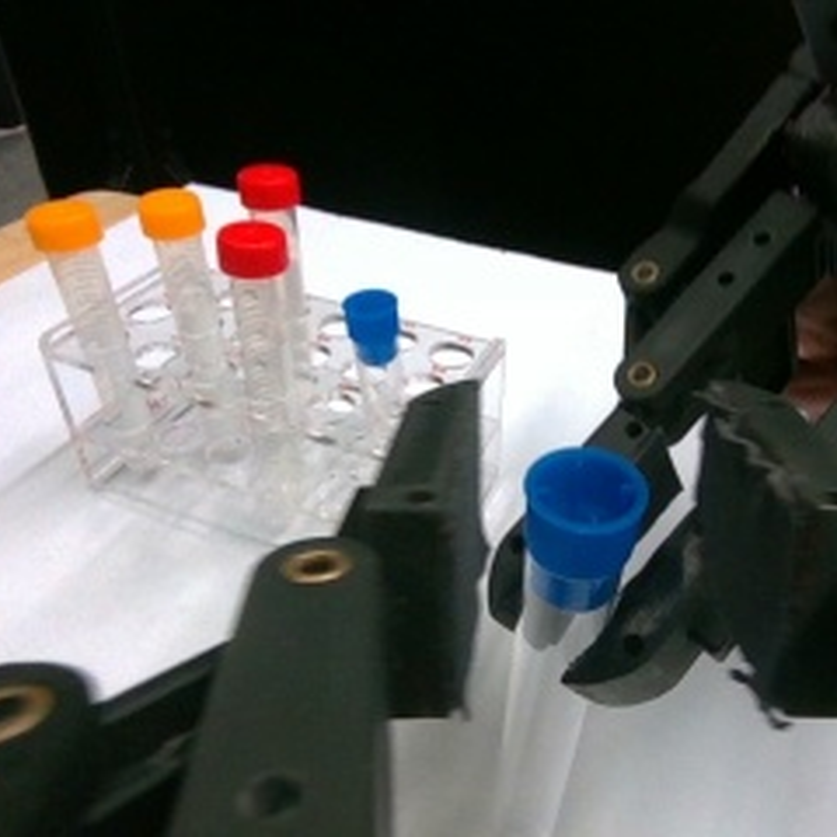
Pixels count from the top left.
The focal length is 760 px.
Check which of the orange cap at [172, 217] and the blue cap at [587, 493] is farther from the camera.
The orange cap, it's more distant.
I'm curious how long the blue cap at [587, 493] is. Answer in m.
Somewhere around 0.024 m.
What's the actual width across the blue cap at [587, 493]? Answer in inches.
It's about 0.6 in across.
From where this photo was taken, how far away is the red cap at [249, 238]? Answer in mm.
It's about 228 mm away.
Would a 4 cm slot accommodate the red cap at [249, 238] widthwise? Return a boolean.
True
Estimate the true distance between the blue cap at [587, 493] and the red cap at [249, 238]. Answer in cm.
Roughly 16.5 cm.
